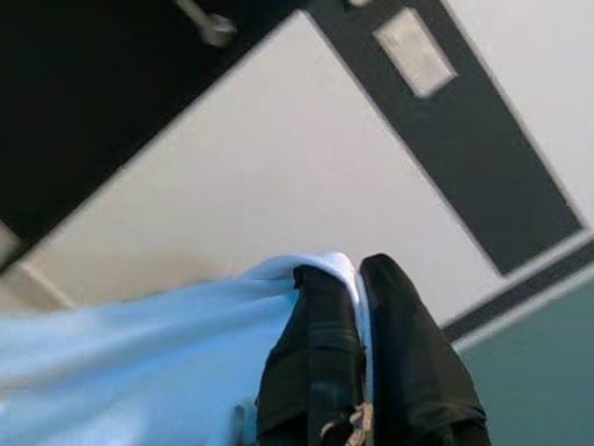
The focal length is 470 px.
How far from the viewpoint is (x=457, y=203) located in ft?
3.412

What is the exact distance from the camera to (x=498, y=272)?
1.092 m

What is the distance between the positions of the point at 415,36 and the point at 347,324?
0.972 metres

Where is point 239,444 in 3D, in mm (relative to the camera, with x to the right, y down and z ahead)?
(-10, 40, 84)

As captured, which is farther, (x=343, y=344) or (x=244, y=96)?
(x=244, y=96)

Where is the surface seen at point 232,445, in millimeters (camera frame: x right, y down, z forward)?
(-12, 40, 84)

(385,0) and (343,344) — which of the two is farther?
(385,0)

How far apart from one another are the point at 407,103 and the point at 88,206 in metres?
0.721

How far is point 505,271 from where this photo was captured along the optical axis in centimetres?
110.0

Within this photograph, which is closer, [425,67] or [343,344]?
[343,344]

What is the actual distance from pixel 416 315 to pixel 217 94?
0.918 metres

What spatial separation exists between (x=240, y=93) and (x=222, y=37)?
129mm

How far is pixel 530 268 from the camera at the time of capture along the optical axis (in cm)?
108.9

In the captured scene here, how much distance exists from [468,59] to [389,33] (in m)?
0.172

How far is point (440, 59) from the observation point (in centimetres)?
94.6

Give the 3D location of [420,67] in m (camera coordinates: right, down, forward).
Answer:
(0.254, -0.319, 0.949)

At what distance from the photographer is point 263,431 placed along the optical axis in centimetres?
6.5

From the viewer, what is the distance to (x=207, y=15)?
0.947 m

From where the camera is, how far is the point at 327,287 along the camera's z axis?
3.26 inches

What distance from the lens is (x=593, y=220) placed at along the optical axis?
3.519ft

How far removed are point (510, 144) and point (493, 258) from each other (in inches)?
10.62
